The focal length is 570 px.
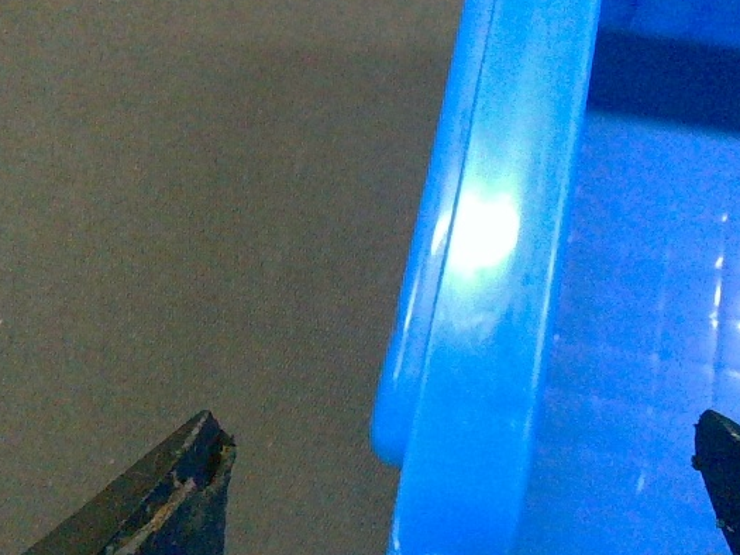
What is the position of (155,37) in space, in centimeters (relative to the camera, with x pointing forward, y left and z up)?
(30.0, 10.7, 12.0)

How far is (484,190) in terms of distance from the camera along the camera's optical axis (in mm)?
77

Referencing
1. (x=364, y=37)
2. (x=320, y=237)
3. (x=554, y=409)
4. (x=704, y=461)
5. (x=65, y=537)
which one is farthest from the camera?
(x=364, y=37)

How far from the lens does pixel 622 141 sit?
24.5 centimetres

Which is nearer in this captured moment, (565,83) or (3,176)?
(565,83)

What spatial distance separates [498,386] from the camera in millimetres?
70

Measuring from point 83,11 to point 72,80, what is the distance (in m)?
0.04

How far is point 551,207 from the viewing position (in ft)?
0.25

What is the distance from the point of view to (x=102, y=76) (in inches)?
11.61

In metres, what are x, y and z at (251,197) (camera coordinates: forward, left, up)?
(0.265, 0.053, 0.036)

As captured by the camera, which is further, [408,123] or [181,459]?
[408,123]

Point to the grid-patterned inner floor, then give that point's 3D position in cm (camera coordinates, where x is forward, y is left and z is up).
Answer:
(737, 281), at (22.4, -15.1, -0.1)

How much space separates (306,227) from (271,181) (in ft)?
0.10

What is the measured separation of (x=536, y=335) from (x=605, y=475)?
164mm

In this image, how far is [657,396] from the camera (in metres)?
0.21

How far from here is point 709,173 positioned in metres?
0.24

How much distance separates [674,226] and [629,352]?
0.195 feet

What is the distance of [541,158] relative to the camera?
77 millimetres
